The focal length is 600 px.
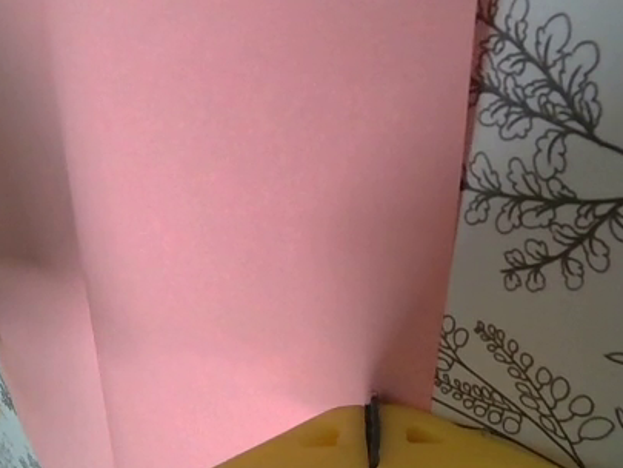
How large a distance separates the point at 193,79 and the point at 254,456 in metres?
0.058

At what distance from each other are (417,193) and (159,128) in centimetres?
5.5

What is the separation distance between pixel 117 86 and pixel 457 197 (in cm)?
7.3

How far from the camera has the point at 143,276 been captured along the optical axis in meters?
0.133

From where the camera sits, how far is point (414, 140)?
0.072m

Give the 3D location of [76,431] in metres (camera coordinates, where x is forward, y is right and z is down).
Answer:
(0.212, -0.079, 0.066)

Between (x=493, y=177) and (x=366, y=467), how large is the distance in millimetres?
37

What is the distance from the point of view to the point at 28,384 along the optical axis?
0.756ft

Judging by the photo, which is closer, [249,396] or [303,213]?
[303,213]

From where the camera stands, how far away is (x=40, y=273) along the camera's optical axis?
7.17 inches

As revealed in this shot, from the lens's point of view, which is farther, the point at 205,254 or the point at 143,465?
the point at 143,465

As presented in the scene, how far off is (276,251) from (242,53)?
0.031 m

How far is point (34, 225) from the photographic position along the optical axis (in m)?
0.173

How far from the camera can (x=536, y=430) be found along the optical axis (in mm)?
74

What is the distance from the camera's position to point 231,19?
3.42 inches

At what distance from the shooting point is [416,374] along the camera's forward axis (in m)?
0.085

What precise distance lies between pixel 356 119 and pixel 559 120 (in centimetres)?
2.7

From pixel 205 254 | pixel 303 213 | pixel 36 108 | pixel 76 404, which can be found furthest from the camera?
pixel 76 404

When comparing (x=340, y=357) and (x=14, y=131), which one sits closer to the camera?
(x=340, y=357)

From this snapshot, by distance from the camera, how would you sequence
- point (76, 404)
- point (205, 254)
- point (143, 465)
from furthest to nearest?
point (76, 404) → point (143, 465) → point (205, 254)

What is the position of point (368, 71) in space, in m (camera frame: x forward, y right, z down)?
(0.073, 0.007, -0.020)

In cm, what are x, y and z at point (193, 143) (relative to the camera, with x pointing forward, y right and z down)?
(10.4, -2.0, -1.5)

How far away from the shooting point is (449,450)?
2.93 inches
